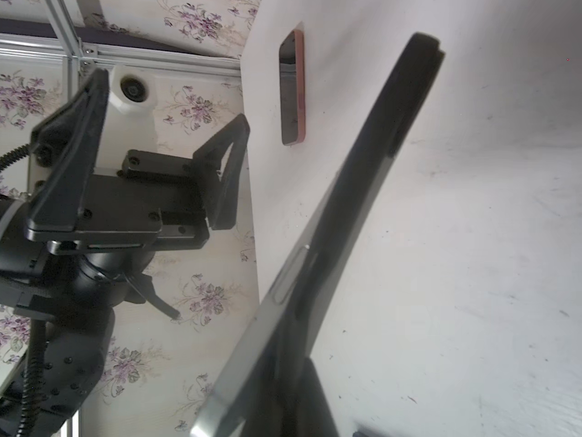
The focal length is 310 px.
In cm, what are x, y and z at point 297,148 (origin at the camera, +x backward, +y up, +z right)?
(-46.5, 10.1, 1.0)

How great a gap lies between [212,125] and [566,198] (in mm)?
765

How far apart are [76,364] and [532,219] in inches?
13.31

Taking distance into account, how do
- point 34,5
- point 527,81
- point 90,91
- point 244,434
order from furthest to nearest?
1. point 34,5
2. point 527,81
3. point 90,91
4. point 244,434

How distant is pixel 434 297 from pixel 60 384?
12.09 inches

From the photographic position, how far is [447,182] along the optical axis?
22.5cm

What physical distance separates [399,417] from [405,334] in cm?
7.6

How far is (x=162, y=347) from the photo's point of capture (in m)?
0.705

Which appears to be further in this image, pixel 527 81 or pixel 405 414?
pixel 405 414

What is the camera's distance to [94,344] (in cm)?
25.5

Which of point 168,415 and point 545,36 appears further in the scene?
point 168,415

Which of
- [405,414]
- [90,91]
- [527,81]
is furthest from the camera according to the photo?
[405,414]

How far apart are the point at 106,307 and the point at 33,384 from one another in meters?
0.066

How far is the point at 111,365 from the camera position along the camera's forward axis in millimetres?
665

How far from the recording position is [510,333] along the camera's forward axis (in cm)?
19.3

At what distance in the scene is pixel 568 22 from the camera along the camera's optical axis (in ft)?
0.494

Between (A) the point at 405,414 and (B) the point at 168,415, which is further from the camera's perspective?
(B) the point at 168,415

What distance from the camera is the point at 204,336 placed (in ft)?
2.426

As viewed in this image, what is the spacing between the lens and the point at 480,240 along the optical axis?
8.06 inches

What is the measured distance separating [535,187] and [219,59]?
0.789 metres

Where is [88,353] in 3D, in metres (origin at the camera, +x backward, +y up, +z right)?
(-0.254, -0.102, -0.167)

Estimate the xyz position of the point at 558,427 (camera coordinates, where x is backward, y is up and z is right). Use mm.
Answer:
(-175, -103, 142)

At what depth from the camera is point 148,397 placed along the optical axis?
683 mm
